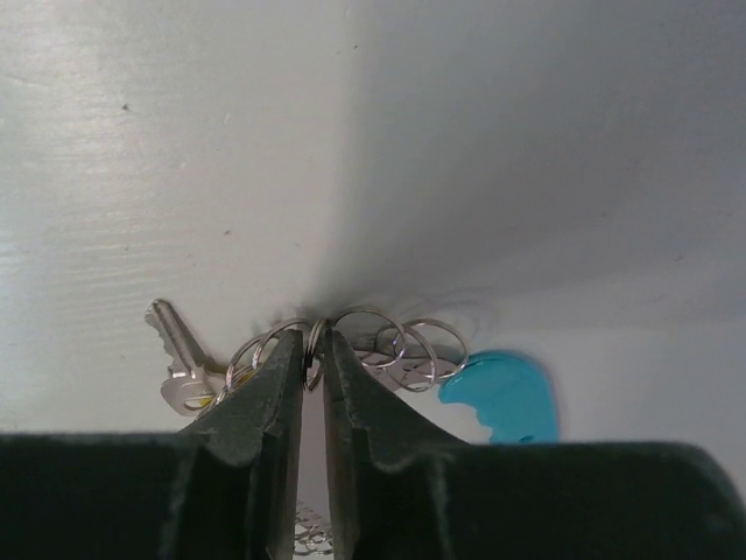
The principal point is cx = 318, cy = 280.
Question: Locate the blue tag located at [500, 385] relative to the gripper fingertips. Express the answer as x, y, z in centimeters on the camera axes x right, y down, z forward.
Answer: [6.6, 2.0, 2.7]

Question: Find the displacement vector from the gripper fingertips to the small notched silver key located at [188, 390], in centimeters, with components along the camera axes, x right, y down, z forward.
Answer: [-4.2, 2.0, 1.9]

